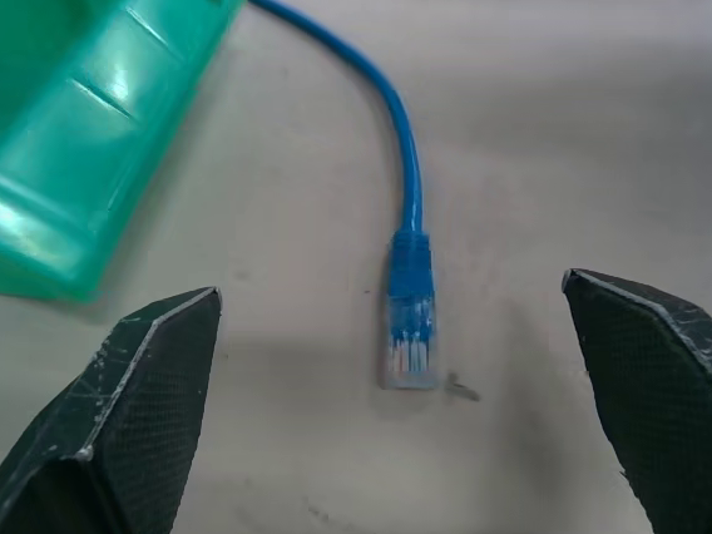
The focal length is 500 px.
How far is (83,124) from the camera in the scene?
0.12 meters

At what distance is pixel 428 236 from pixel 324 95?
2.78 inches

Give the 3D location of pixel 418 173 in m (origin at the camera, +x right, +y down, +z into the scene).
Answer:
(0.017, -0.026, 0.140)

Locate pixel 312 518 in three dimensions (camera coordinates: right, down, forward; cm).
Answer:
(-0.8, 4.9, 9.5)

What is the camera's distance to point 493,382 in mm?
108

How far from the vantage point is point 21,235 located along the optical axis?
0.10 meters

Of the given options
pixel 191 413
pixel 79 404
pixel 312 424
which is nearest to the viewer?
pixel 79 404

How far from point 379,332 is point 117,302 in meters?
0.07

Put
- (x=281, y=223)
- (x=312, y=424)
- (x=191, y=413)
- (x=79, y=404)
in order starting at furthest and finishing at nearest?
(x=281, y=223) → (x=312, y=424) → (x=191, y=413) → (x=79, y=404)

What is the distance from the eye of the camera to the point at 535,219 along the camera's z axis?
0.433 ft

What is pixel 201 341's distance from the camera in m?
0.09

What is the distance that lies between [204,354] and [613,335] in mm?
72

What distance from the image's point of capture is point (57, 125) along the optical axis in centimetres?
10.9

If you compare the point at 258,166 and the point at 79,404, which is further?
the point at 258,166

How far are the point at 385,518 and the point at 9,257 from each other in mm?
89

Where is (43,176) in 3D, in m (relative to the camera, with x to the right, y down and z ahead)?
(-0.066, -0.019, 0.103)

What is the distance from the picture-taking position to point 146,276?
0.423ft

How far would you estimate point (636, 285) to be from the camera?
8.6cm

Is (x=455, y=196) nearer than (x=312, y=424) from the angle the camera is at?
No

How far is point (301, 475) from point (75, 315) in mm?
71

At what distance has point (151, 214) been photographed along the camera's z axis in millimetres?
142

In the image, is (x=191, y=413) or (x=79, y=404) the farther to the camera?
(x=191, y=413)

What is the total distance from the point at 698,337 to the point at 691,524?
0.080 feet
